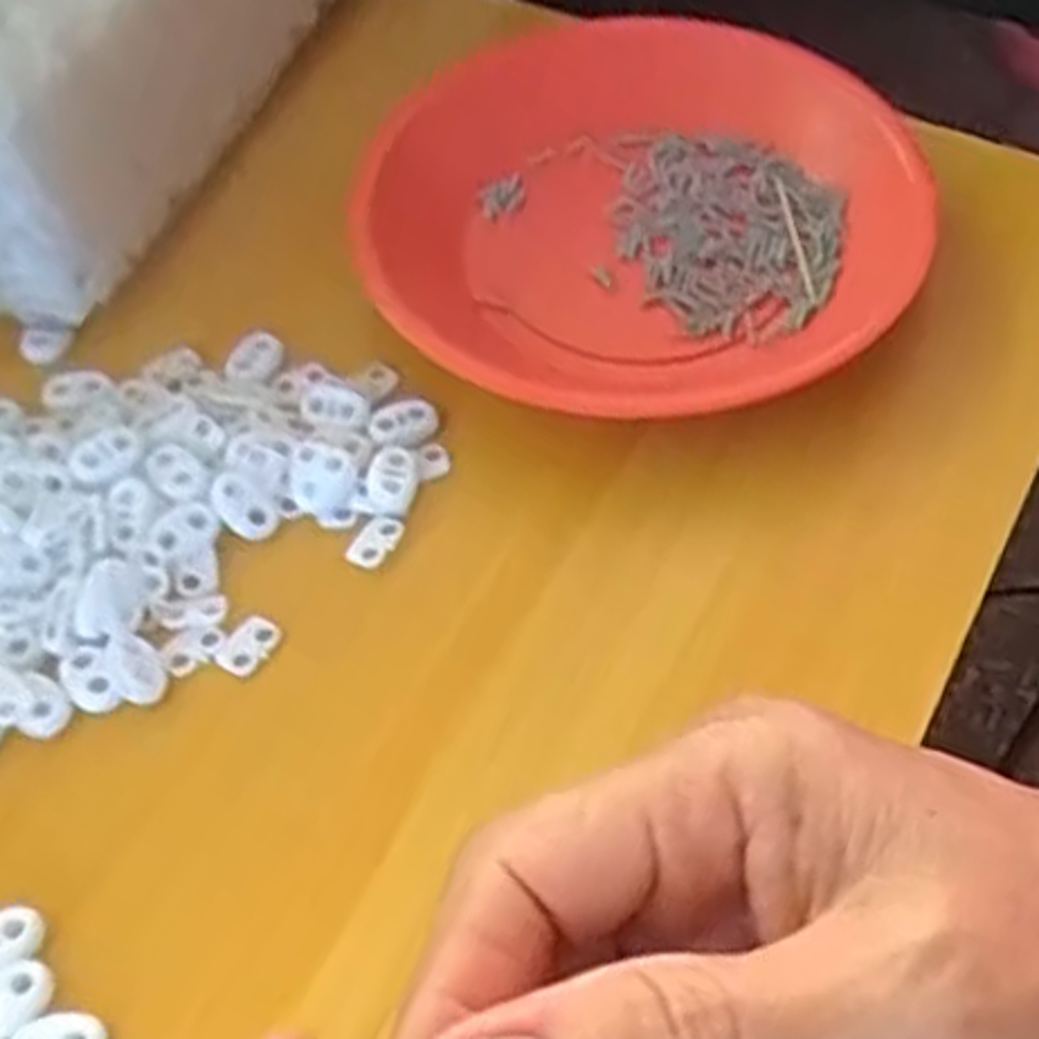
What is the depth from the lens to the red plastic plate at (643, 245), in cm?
48.9
